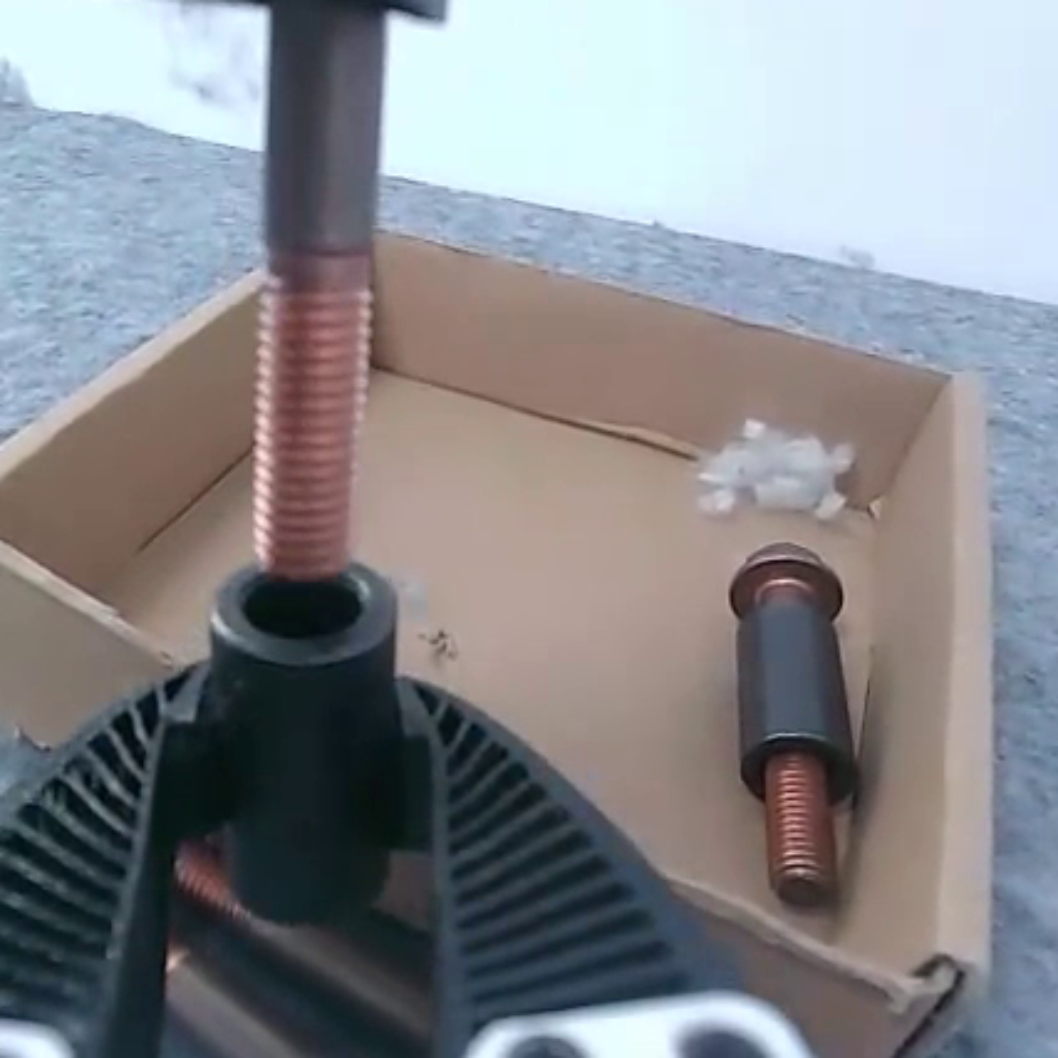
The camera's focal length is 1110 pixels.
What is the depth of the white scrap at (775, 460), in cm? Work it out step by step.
True size ≈ 1.9 cm
Edge pixels: (773, 509), (777, 427)
Size in the image = sqrt((777 - 773)^2 + (509 - 427)^2) = 82 px
Distance from the camera = focal length * true size / size in the image = 1110 * 1.9 / 82 = 25.7 cm
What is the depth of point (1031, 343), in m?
0.351
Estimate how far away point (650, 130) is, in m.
0.406
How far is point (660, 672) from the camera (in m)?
0.213
